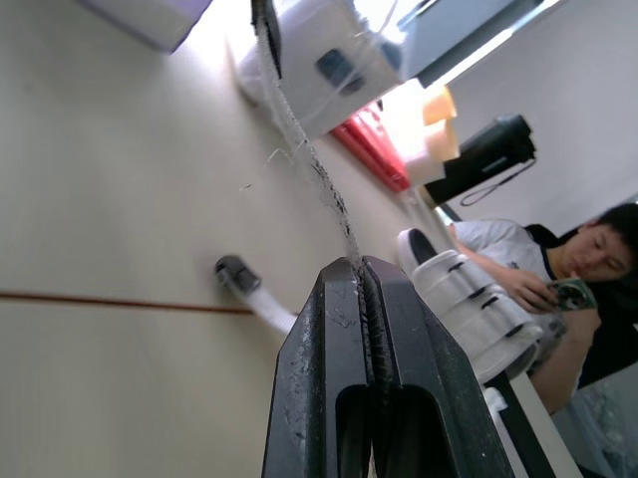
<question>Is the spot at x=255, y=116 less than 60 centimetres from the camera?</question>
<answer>Yes</answer>
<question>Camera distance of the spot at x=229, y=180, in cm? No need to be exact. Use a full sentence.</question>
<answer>The depth of the spot at x=229, y=180 is 22 centimetres.</answer>
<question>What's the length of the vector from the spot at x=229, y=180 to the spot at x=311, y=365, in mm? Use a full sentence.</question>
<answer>The 3D distance between the spot at x=229, y=180 and the spot at x=311, y=365 comes to 169 millimetres.</answer>
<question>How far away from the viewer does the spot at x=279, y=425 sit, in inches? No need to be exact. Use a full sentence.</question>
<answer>The z-distance from the camera to the spot at x=279, y=425 is 2 inches.</answer>
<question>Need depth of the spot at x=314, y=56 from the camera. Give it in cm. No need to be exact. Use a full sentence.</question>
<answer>The camera sees the spot at x=314, y=56 at a depth of 26 centimetres.</answer>
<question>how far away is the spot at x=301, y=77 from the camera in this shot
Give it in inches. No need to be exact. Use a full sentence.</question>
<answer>Relative to the camera, the spot at x=301, y=77 sits at a depth of 10 inches.</answer>
